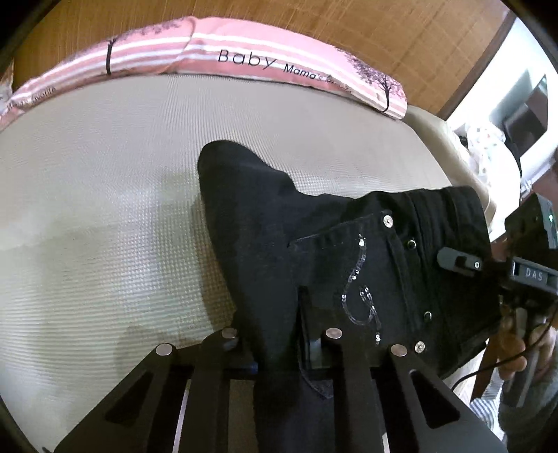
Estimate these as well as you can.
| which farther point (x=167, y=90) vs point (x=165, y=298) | point (x=167, y=90) |
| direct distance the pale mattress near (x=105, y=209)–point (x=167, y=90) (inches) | 8.0 |
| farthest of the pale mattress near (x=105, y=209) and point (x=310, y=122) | point (x=310, y=122) |
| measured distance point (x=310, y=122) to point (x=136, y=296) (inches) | 11.8 |
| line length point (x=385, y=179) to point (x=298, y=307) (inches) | 10.4 |
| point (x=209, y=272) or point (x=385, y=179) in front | point (x=209, y=272) |
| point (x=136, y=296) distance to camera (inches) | 4.8 |
